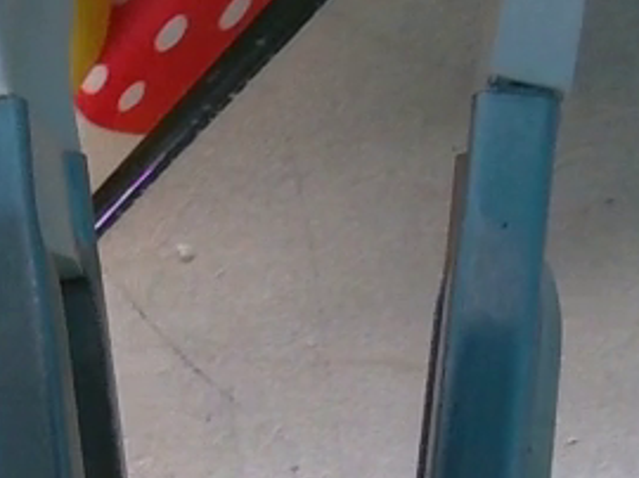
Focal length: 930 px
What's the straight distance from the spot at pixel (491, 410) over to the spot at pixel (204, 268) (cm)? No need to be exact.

~11 centimetres.

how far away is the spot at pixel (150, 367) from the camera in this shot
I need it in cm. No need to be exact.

~18 centimetres.

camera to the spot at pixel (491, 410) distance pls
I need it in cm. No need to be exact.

~7 centimetres.

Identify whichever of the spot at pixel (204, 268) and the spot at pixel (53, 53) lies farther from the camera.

The spot at pixel (204, 268).

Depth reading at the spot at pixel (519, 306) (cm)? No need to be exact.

~7 centimetres.

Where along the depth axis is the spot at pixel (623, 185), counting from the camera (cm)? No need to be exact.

~16 centimetres.

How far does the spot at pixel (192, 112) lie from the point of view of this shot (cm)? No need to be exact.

~16 centimetres.

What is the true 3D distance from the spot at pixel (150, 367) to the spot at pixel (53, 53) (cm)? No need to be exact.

~10 centimetres.

